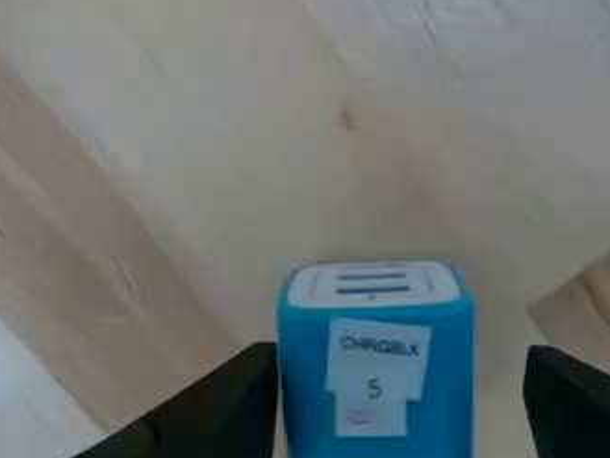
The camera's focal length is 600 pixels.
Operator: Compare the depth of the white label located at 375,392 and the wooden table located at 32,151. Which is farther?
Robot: The wooden table.
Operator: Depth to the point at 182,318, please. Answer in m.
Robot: About 0.122 meters.
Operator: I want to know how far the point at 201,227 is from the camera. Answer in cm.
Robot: About 11.7 centimeters.
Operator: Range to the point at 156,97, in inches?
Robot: About 4.4 inches.
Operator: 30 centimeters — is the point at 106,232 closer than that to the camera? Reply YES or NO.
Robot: YES.
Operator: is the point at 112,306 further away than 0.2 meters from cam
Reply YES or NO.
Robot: NO.
